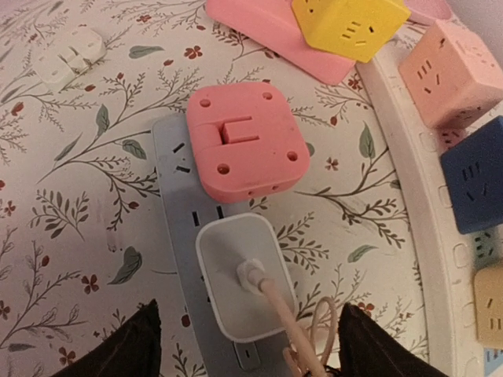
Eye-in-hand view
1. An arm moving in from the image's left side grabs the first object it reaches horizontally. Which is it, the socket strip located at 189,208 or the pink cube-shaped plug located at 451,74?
the socket strip
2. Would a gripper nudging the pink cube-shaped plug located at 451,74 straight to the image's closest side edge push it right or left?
right
